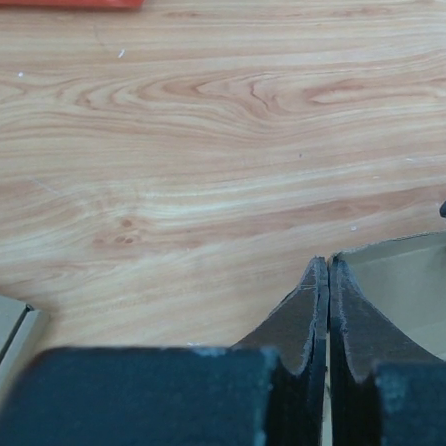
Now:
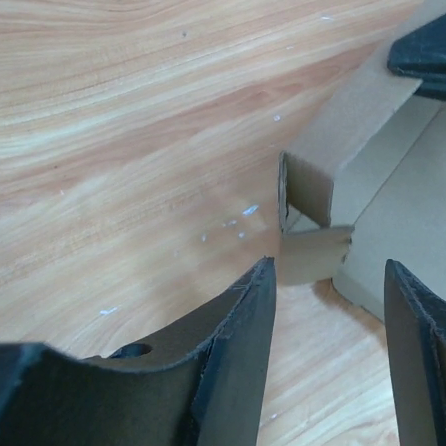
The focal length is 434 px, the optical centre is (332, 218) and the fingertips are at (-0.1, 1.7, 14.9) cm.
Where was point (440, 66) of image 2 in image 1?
out of view
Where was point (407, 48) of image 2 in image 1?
out of view
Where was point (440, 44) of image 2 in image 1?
out of view
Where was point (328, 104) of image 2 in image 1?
[396, 227]
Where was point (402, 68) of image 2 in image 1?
out of view
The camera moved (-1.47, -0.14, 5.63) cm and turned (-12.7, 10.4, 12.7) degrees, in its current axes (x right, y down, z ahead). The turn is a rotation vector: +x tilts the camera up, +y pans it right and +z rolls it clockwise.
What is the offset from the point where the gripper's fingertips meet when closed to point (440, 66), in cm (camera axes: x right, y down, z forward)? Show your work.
Match in image 1: out of view, so can't triangulate
Depth ≈ 15.2 cm
Right of the camera = (x − centre x) × depth ÷ focal length = (440 − 332) × 15.2 ÷ 434 = 3.8 cm
Down from the camera = (y − centre y) × depth ÷ focal length = (66 − 218) × 15.2 ÷ 434 = -5.3 cm
Offset = (right, down, depth) − fingertips = (3.8, -5.3, 15.2) − (-0.1, 1.7, 14.9) = (3.9, -7.0, 0.3) cm
Would closing now pinch that exact spot? no
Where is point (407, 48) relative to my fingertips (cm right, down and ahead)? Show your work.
Match in image 1: out of view, so can't triangulate
Depth ≈ 15.7 cm
Right of the camera = (x − centre x) × depth ÷ focal length = (407 − 332) × 15.7 ÷ 434 = 2.7 cm
Down from the camera = (y − centre y) × depth ÷ focal length = (48 − 218) × 15.7 ÷ 434 = -6.1 cm
Offset = (right, down, depth) − fingertips = (2.7, -6.1, 15.7) − (-0.1, 1.7, 14.9) = (2.8, -7.8, 0.8) cm
Would closing now pinch that exact spot? no
